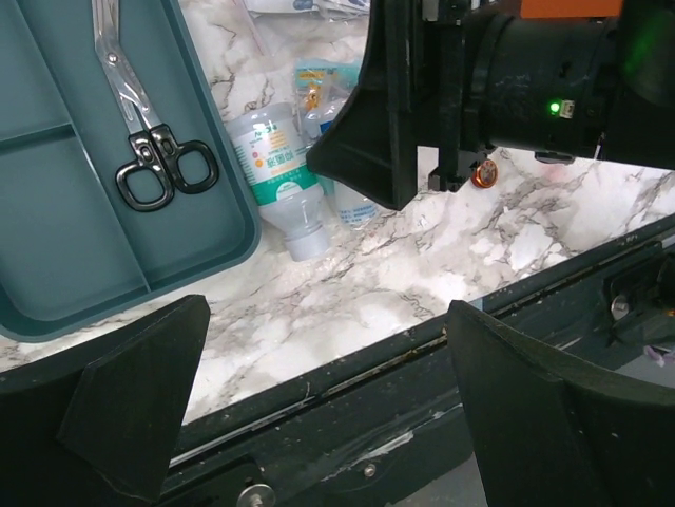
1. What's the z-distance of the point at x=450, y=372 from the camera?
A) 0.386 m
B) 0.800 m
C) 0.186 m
A
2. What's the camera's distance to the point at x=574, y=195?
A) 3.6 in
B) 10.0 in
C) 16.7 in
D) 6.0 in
C
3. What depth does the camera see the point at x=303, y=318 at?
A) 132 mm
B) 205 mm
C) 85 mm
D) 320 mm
D
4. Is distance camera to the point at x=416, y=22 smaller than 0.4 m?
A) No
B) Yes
B
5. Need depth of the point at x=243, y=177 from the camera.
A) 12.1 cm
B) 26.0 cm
B
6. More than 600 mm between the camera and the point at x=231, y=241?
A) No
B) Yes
A
